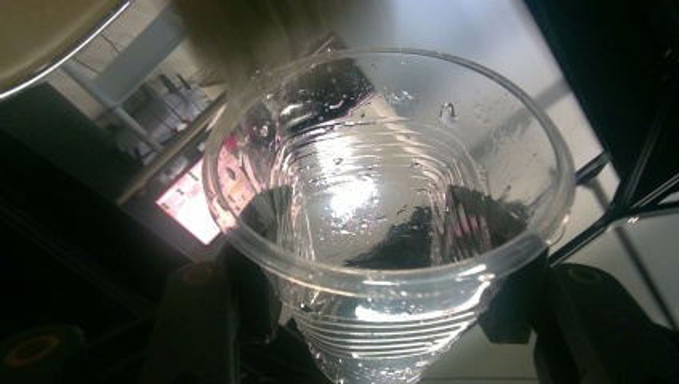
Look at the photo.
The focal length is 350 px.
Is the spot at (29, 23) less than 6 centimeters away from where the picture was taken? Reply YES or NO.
NO
